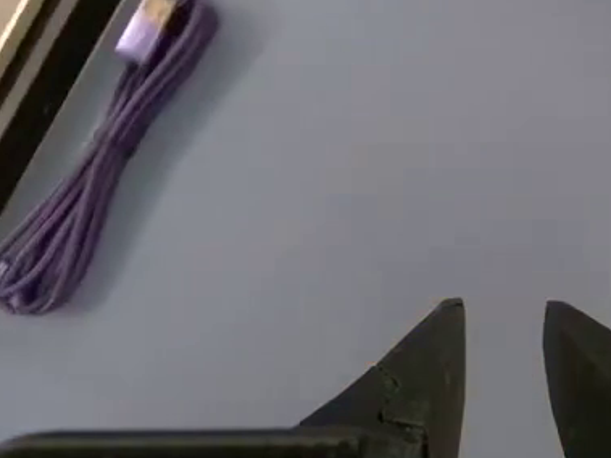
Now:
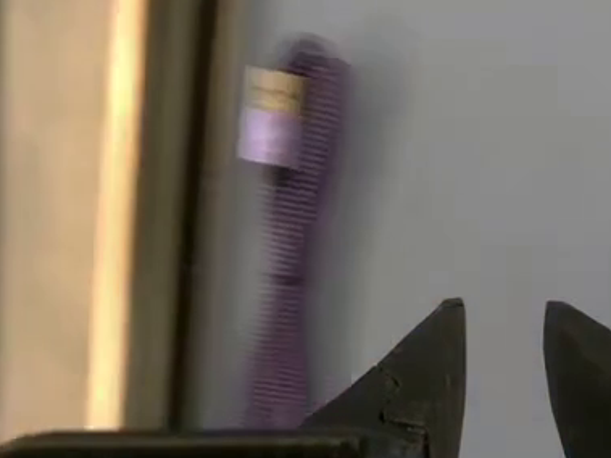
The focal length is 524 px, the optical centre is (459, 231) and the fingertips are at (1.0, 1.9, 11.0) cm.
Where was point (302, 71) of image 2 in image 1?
[176, 3]
